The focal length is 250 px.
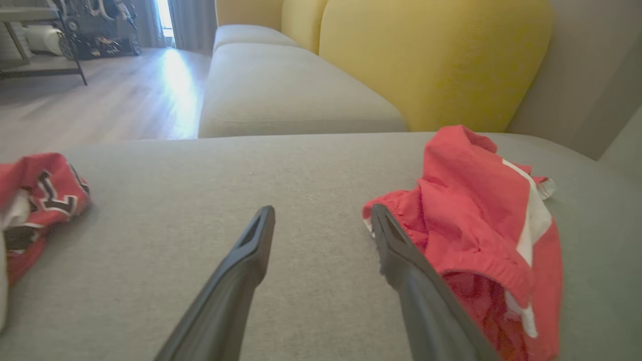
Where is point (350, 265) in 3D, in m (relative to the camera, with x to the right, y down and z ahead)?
(0.026, 0.065, 0.215)

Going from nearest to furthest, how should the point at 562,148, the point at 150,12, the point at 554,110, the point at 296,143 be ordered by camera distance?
the point at 296,143, the point at 562,148, the point at 554,110, the point at 150,12

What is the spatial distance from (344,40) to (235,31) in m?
1.173

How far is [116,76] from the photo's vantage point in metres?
1.853

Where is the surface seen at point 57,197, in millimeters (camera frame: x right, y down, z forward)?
(-239, 5, 210)

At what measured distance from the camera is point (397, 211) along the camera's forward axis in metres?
0.221

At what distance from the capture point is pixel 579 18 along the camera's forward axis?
1.849 feet

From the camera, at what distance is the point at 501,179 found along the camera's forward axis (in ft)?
0.708

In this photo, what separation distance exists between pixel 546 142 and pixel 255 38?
1.687 meters

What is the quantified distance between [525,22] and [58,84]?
257.2 cm

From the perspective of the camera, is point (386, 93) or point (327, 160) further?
point (386, 93)

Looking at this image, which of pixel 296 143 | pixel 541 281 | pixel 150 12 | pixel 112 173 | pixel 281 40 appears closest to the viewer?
pixel 541 281

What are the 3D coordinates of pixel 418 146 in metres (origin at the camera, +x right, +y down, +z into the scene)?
(0.168, -0.079, 0.425)

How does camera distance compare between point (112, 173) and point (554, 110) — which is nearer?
point (112, 173)

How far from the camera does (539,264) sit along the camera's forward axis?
0.196 m

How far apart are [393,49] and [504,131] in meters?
0.446

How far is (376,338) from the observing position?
175 millimetres

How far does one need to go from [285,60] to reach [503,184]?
1.006 m

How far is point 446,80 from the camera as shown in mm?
628

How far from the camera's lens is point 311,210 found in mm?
263

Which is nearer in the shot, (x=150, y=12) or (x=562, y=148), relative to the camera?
(x=562, y=148)

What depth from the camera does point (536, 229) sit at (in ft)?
0.677

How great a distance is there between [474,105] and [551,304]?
2.091 ft
